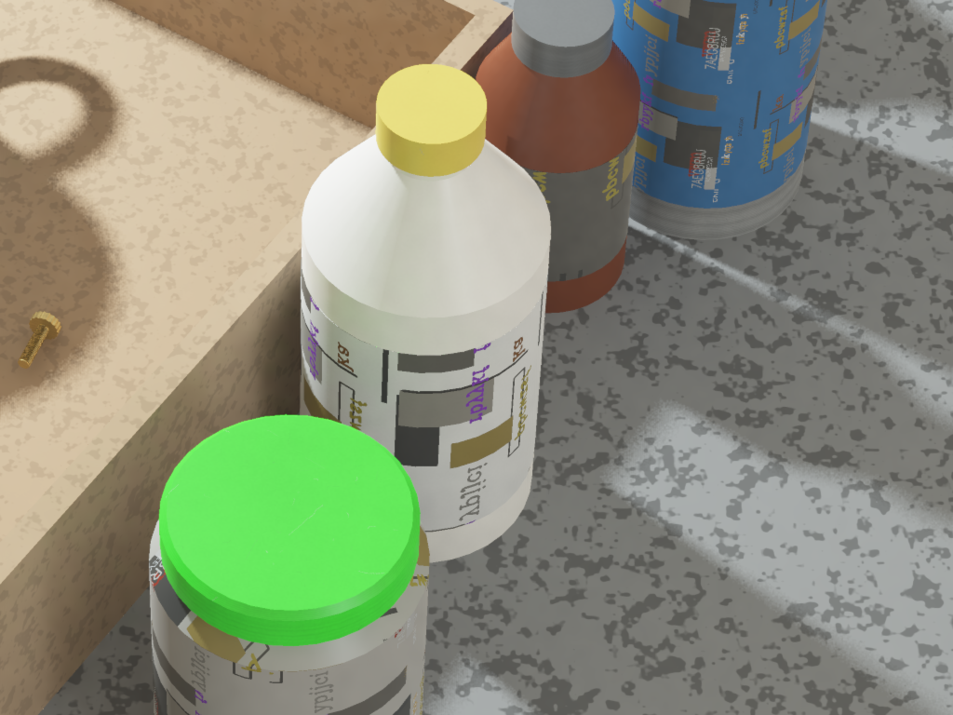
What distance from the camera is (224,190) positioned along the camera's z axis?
1335 mm

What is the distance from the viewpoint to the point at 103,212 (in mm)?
1327

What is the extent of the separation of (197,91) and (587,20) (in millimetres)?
172

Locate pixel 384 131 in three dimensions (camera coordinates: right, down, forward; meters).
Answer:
(-0.025, -0.061, 1.143)

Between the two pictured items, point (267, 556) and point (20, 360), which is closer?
point (267, 556)

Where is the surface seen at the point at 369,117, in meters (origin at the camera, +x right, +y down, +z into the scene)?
(-0.034, -0.077, 1.352)

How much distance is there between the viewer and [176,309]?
1.30m

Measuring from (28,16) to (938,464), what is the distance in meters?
0.34

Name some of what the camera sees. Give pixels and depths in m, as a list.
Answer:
- bottle (431, 304): 1.160 m

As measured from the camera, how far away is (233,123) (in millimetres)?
1354

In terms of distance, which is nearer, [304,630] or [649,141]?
[304,630]

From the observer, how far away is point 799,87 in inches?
51.09

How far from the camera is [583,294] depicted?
4.293 feet

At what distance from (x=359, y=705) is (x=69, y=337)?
0.21 meters

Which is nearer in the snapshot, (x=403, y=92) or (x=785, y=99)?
(x=403, y=92)

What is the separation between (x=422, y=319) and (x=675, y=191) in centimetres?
17.9

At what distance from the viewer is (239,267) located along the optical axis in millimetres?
1314

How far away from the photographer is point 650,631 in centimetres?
123.3
